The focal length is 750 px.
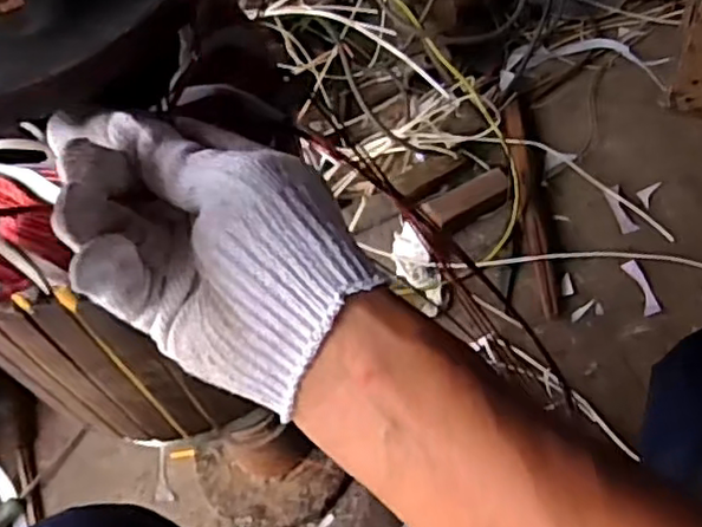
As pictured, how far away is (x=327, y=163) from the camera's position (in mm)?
1163

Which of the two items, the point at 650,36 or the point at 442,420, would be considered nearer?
the point at 442,420

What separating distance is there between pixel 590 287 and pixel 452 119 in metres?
0.38

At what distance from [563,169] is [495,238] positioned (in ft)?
0.53

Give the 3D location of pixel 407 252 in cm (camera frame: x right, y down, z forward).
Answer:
(8.5, -1.7, 108.8)

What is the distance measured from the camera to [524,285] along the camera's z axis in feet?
3.43

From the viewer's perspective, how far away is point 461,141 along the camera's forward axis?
1.14 meters

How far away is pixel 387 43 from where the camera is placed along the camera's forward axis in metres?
1.16

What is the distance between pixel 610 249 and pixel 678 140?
0.947ft

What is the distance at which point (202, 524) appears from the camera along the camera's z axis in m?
0.96

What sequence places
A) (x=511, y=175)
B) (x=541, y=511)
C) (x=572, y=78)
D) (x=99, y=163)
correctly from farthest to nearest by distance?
(x=572, y=78)
(x=511, y=175)
(x=99, y=163)
(x=541, y=511)

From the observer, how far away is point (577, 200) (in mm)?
1112

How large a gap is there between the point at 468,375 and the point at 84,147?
0.17 metres

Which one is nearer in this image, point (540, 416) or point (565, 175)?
point (540, 416)

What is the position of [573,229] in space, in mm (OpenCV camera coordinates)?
(335, -50, 1081)

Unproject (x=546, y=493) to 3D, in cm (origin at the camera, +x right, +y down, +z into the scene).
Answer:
(7.5, 8.8, 28.1)

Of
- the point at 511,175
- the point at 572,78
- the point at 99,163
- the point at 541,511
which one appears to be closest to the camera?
the point at 541,511

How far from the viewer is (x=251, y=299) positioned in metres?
0.29

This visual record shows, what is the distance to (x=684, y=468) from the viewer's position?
0.54m

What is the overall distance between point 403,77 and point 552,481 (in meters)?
1.01

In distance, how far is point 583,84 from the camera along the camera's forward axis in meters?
1.21

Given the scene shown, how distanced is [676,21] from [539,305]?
0.63 meters

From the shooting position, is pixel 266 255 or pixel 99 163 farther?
pixel 99 163
